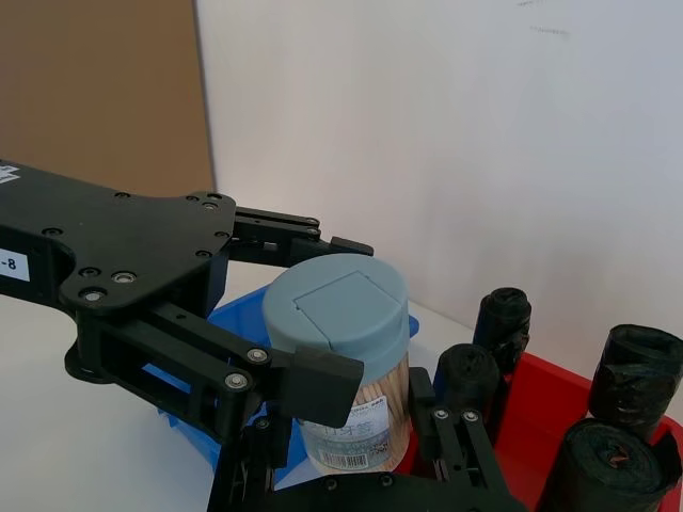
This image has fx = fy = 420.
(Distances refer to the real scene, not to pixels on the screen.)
[INFO] est. distance the point at (434, 417) to the point at (297, 477): 10.6 in
[INFO] estimated 3D distance, the point at (635, 233) to the point at (242, 461): 16.5 in
[INFO] camera-to-point at (343, 235) distance: 26.0 in
[INFO] closer: the point at (43, 256) or the point at (635, 233): the point at (43, 256)
[INFO] camera depth of the point at (242, 461): 5.1 in
[INFO] distance camera to the point at (236, 85): 27.8 in
